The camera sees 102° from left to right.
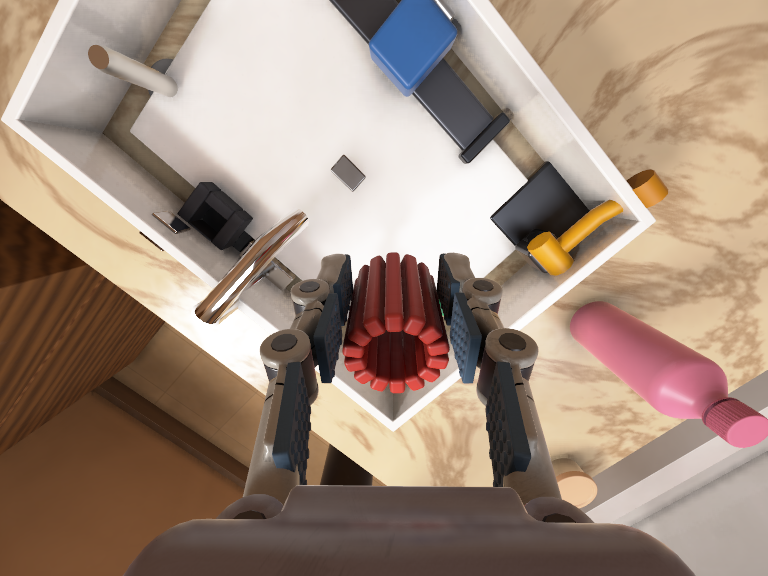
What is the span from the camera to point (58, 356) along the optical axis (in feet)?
2.703

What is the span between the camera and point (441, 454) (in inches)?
20.22

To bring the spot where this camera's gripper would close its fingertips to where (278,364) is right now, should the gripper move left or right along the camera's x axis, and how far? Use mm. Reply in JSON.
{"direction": "left", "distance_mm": 35}

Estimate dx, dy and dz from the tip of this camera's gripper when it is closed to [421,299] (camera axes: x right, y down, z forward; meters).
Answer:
(0.010, 0.002, -0.011)

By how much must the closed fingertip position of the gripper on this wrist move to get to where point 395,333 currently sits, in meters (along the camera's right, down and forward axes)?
(0.001, 0.021, 0.020)

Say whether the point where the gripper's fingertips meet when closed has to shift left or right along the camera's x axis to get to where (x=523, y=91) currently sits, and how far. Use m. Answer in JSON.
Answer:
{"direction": "right", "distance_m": 0.122}

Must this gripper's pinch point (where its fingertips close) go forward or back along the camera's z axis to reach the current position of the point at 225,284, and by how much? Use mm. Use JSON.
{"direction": "forward", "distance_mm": 142}

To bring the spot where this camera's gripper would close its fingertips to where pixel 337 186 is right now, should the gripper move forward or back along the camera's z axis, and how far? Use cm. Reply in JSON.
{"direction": "forward", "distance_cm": 23.1}

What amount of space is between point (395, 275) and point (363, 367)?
1.66 inches

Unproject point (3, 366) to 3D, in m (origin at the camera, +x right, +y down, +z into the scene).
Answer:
(-0.786, 0.162, 0.650)

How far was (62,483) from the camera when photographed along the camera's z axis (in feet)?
4.001

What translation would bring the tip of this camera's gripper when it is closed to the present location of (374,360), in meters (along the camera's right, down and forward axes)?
(-0.009, 0.030, -0.001)

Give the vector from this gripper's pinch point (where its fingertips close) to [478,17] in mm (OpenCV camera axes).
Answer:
(72, -222, 116)

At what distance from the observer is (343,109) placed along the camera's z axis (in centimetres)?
34.5

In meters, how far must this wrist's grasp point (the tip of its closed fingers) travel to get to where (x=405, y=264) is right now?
0.020

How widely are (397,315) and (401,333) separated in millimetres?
47

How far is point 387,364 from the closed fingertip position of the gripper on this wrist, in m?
0.032

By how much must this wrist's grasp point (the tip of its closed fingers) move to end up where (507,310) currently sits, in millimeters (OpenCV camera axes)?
(138, 24, 224)

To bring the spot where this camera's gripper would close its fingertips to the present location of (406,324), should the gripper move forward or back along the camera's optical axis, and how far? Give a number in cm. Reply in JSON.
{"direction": "back", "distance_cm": 2.1}

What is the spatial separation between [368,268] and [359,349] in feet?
0.167
